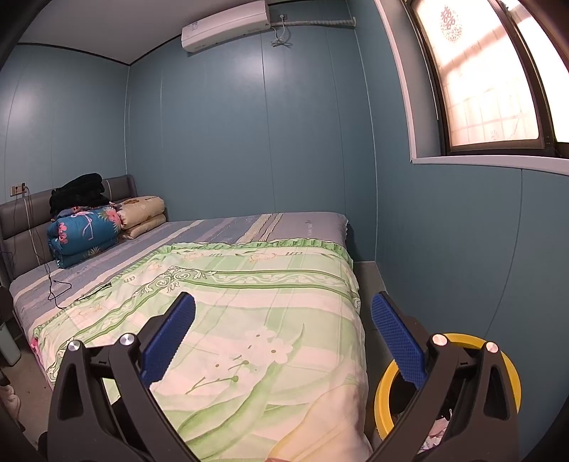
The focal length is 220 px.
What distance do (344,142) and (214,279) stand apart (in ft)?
4.73

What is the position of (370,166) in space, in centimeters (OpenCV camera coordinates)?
(69.7, -51.5, 161.1)

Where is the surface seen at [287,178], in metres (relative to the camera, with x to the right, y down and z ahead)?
(0.026, -0.432, 1.786)

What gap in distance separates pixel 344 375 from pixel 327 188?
5.144ft

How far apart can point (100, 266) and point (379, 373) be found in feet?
5.35

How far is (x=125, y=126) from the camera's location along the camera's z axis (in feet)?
6.47

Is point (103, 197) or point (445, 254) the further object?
point (103, 197)

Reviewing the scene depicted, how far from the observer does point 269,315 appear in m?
0.49

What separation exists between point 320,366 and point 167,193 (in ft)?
7.46

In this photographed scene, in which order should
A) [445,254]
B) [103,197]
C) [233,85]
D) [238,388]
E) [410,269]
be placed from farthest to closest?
[233,85], [103,197], [410,269], [445,254], [238,388]

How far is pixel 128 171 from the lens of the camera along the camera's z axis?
212.0 cm

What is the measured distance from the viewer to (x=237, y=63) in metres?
1.56

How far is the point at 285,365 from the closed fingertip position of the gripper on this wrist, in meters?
0.29

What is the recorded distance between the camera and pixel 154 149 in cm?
196.7

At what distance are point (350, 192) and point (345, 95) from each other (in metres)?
0.82

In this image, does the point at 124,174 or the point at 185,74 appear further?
the point at 124,174

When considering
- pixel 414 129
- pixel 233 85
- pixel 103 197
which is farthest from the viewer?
pixel 233 85

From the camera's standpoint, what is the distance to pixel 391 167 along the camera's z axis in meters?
1.20

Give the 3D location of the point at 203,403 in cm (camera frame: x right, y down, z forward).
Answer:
(-12.9, 28.0, 25.2)

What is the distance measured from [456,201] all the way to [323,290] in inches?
18.94

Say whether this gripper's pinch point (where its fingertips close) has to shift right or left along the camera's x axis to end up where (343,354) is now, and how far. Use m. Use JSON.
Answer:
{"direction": "right", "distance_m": 0.113}

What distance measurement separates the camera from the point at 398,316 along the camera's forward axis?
0.295ft

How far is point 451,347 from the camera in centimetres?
5.9

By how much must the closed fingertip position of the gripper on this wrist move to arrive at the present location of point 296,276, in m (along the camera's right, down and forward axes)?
(0.037, 0.101, 0.521)

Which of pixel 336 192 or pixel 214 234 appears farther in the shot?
pixel 336 192

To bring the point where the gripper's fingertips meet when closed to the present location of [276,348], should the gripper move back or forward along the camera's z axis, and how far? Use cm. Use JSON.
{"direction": "forward", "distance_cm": 25.1}

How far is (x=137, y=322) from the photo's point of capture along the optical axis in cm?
48.1
